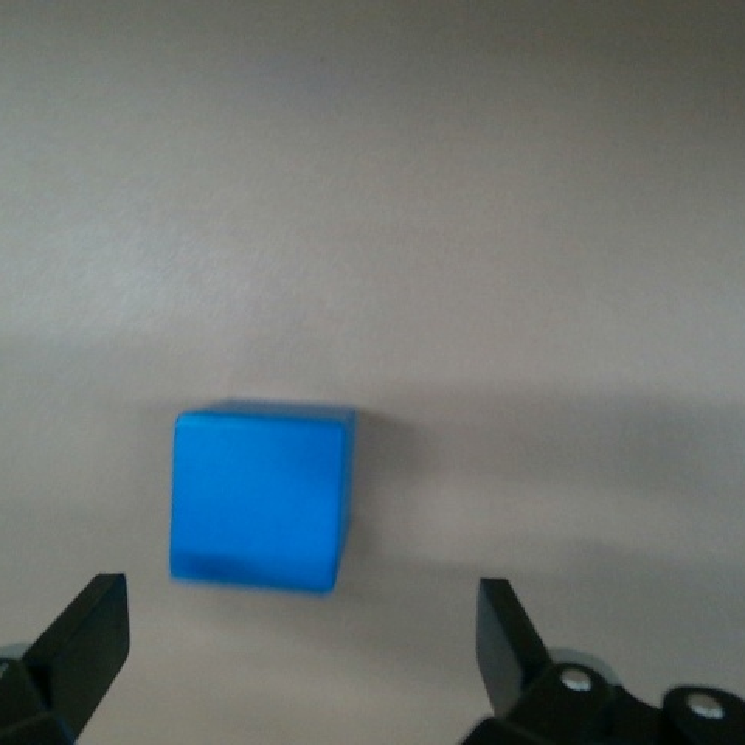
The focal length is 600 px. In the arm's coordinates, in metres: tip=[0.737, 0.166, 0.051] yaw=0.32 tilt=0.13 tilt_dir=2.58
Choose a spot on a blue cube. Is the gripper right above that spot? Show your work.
Blue cube: pixel (263, 497)
Spot straight below the gripper: (313, 582)
Error right in the image ≈ -0.014 m
Error up in the image ≈ 0.026 m
Image right, in the arm's axes = (cos(yaw), sin(yaw)) = (cos(0.32), sin(0.32)) = (0.949, 0.315)
Image up, in the arm's axes = (-sin(yaw), cos(yaw)) = (-0.315, 0.949)
Move = error right · image right + error up · image up = -0.014 · (0.949, 0.315) + 0.026 · (-0.315, 0.949) = (-0.021, 0.020) m
New position = tip + move = (0.737, 0.166) + (-0.021, 0.020) = (0.716, 0.186) m
Distance to move = √((-0.021)² + 0.020²) = 0.029 m
Lined up (within 0.02 m)? 0.029 ≥ 0.02, so no
